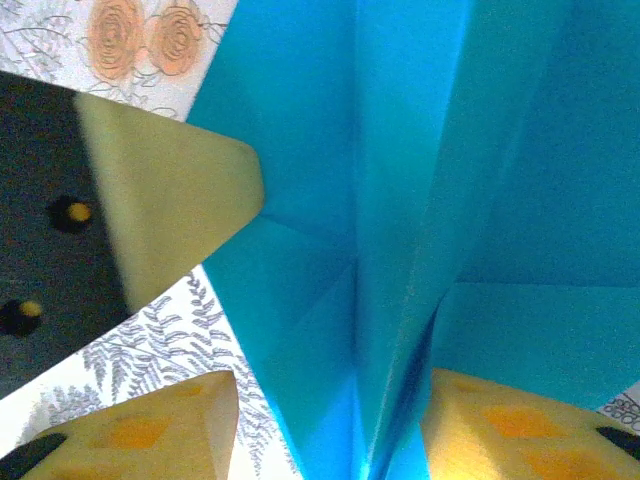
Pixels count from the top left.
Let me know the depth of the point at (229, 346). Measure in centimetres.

Approx. 15.3 cm

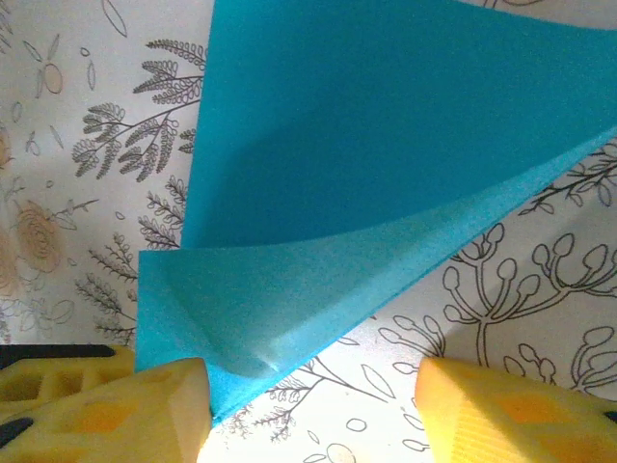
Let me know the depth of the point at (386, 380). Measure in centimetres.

Approx. 9.7 cm

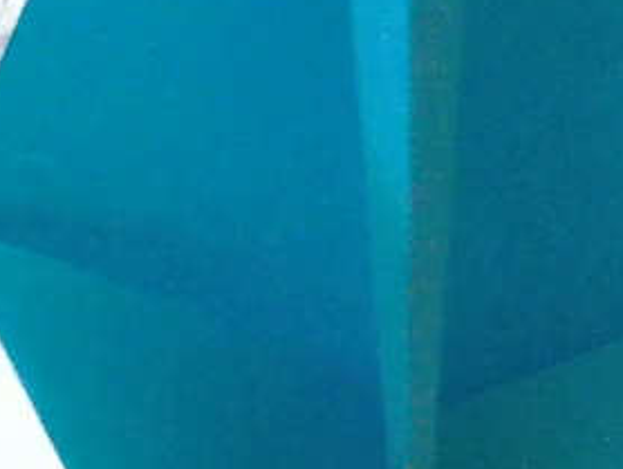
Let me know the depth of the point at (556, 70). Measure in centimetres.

Approx. 9.4 cm

